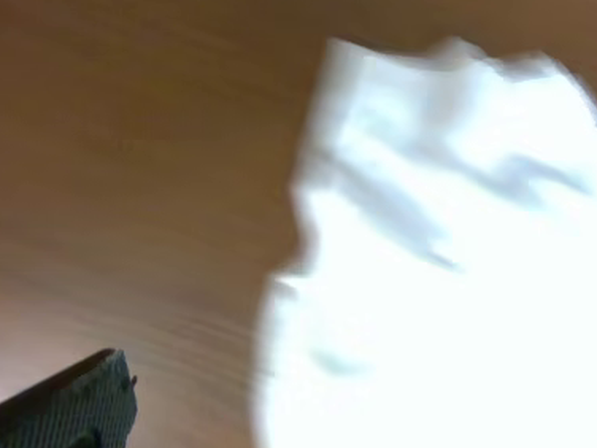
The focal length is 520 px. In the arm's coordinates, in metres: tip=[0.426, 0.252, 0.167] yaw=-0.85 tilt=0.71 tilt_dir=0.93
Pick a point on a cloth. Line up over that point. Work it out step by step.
Cloth: pixel (508, 262)
Going straight down, the gripper lands at: (434, 347)
Offset right in the picture ≈ 0.040 m
Offset up in the picture ≈ 0.042 m
Picture right, in the arm's axes = (cos(yaw), sin(yaw)) = (cos(-0.85), sin(-0.85)) = (0.660, -0.751)
Picture up, in the arm's axes = (-sin(yaw), cos(yaw)) = (0.751, 0.660)
Move = offset right × picture right + offset up × picture up = 0.040 × (0.660, -0.751) + 0.042 × (0.751, 0.660) = (0.058, -0.002) m
New position = tip + move = (0.426, 0.252) + (0.058, -0.002) = (0.484, 0.250) m
Length of the move = √(0.058² + (-0.002)²) = 0.058 m
Lined up to begin with (within 0.02 m)? 0.058 ≥ 0.02, so no
